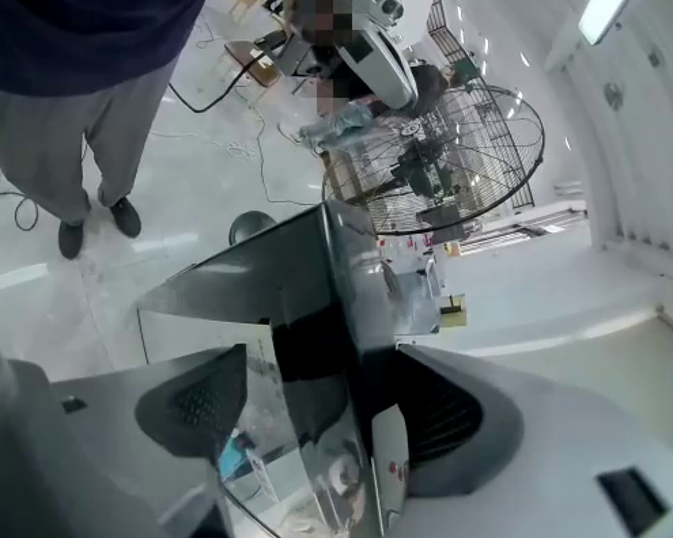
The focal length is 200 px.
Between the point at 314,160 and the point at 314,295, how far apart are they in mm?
2169

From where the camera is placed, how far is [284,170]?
154.9 cm

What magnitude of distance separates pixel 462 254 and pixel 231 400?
4.062 meters

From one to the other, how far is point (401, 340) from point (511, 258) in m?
2.014

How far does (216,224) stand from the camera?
1.033 meters

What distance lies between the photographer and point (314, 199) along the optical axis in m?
1.807

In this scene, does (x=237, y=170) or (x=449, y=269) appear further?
(x=449, y=269)

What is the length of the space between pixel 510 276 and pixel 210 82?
3325 mm

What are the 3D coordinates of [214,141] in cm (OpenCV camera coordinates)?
(-78.6, -80.9, 104.4)

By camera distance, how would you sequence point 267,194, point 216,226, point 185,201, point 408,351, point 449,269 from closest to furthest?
point 408,351 < point 185,201 < point 216,226 < point 267,194 < point 449,269

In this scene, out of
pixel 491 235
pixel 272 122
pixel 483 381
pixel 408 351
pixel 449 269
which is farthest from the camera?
pixel 491 235

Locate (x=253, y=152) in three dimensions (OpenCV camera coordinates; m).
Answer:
(-0.609, -0.852, 1.300)

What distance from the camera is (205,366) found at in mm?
80

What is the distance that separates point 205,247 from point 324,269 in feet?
3.688

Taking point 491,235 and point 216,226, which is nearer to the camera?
point 216,226

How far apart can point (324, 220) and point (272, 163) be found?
1661 mm

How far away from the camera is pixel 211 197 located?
1015 mm

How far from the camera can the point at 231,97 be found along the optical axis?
1.176 metres

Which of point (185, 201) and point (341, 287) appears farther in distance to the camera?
point (185, 201)

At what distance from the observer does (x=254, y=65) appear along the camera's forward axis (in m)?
0.873

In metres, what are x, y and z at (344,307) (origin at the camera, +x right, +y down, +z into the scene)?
(0.004, 0.017, 0.088)

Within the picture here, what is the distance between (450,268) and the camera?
9.606 ft

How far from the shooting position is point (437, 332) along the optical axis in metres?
1.502
